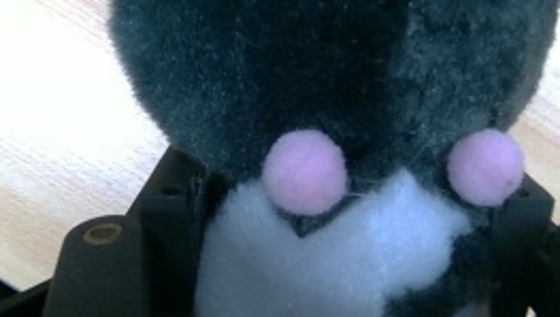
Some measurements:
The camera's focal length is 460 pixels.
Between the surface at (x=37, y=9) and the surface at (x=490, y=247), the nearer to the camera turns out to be the surface at (x=490, y=247).
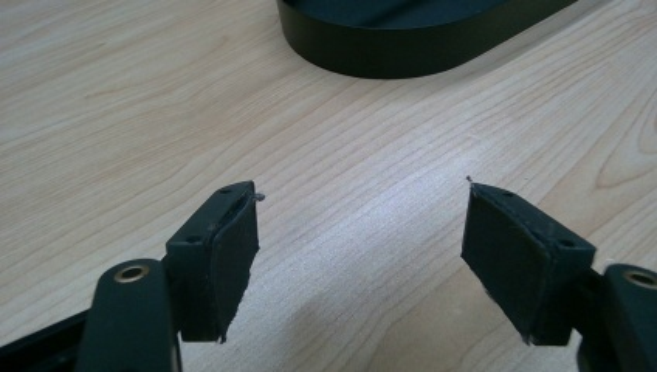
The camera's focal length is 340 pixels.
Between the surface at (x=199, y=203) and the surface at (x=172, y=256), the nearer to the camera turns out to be the surface at (x=172, y=256).
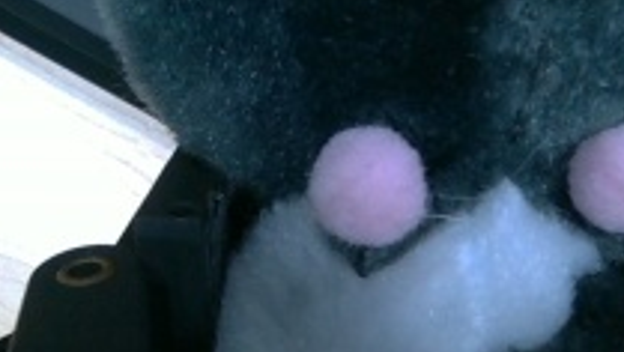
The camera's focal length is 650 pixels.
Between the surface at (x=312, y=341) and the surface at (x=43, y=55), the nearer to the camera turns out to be the surface at (x=312, y=341).
